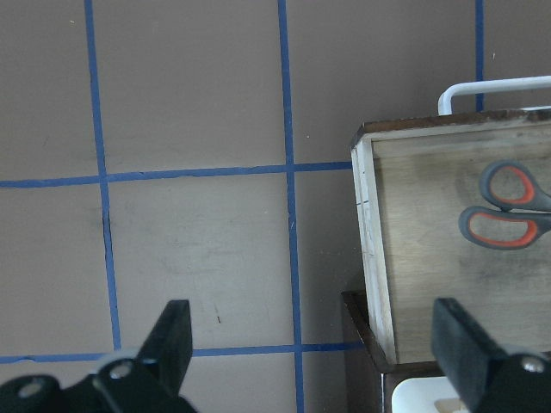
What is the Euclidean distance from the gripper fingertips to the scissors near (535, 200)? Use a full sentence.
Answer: Measured at the fingertips, my distance to the scissors near (535, 200) is 343 mm.
